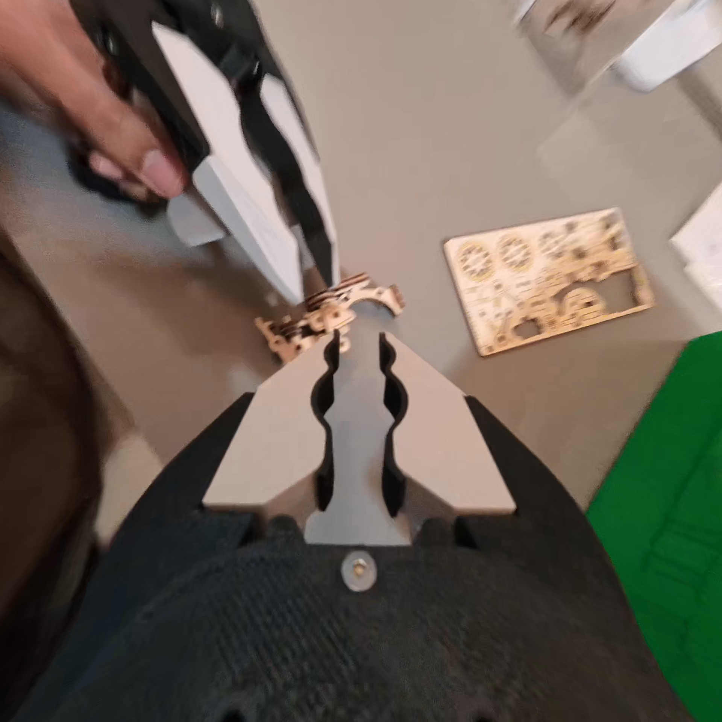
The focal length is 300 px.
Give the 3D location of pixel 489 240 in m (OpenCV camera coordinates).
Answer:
(0.100, -0.094, 0.236)

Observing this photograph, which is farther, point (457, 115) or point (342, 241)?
point (457, 115)

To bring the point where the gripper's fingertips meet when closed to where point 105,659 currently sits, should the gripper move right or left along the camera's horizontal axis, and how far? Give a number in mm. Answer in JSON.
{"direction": "left", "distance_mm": 35}

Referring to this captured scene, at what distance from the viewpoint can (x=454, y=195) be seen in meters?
0.239

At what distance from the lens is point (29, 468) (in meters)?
0.162

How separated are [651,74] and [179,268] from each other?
474 millimetres

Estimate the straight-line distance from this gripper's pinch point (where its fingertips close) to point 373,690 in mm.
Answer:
127

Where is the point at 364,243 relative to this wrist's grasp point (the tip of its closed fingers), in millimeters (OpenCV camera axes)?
(2, -70, 66)

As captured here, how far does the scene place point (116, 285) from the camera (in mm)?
183

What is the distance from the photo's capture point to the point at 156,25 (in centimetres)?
10.1

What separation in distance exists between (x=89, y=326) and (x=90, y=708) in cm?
19.7

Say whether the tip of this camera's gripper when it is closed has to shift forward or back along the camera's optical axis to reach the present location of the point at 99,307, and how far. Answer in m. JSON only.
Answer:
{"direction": "forward", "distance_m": 0.026}

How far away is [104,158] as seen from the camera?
0.469 feet

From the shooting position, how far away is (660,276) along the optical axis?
266 mm

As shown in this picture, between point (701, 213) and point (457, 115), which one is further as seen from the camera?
point (701, 213)

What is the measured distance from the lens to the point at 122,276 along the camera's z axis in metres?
0.184

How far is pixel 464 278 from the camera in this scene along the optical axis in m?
0.226

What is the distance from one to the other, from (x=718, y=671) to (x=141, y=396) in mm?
284

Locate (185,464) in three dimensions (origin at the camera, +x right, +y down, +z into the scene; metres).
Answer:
(-0.041, 0.024, 0.072)

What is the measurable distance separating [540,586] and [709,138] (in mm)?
491

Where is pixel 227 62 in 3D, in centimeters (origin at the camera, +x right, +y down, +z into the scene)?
(-6.0, -13.4, 13.6)

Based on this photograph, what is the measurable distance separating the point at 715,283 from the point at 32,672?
0.567 metres

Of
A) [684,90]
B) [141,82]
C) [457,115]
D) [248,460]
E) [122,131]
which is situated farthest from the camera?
[684,90]

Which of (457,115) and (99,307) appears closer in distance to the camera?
(99,307)

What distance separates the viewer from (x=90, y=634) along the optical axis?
4.6 centimetres

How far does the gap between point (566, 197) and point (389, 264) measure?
17.5 centimetres

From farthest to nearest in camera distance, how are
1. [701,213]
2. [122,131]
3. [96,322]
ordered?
[701,213] → [96,322] → [122,131]
